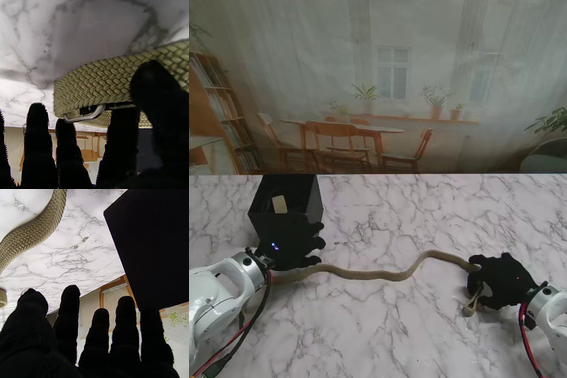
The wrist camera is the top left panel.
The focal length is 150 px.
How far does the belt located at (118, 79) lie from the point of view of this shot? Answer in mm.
99mm
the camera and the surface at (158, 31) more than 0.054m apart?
yes
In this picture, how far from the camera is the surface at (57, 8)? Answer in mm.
66mm
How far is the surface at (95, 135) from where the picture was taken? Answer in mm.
805mm
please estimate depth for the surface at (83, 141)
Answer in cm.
73.1cm
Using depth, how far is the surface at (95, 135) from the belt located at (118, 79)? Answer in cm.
74.3cm
